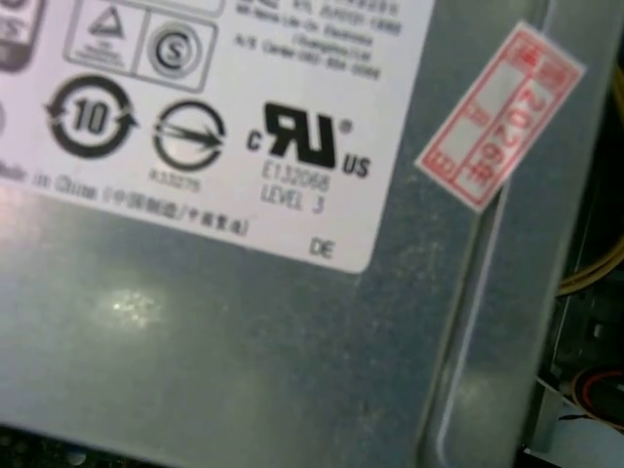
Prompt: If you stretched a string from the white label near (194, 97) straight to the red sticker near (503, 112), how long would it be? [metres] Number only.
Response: 0.026

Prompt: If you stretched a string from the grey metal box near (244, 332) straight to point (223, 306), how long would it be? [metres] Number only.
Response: 0.003

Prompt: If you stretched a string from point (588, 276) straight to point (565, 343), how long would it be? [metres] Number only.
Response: 0.082

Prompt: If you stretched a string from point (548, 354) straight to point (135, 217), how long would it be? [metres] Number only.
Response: 0.204

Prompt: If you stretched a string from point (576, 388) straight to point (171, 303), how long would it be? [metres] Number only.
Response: 0.179

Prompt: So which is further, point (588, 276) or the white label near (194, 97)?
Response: point (588, 276)

